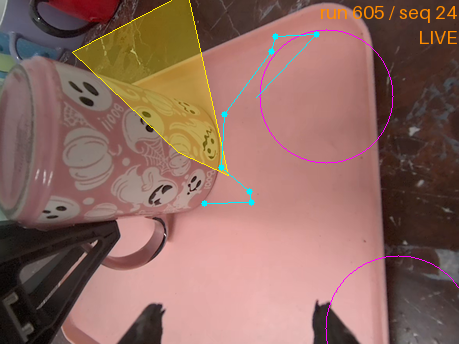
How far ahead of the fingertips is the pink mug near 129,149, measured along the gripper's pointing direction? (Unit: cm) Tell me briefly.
Approximately 7.1 cm.

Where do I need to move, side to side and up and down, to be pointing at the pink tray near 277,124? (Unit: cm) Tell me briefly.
Needs 2.7 cm right and 3.3 cm up to point at the pink tray near 277,124.

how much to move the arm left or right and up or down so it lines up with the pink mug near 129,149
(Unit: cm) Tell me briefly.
Just 5.9 cm left and 3.0 cm up.

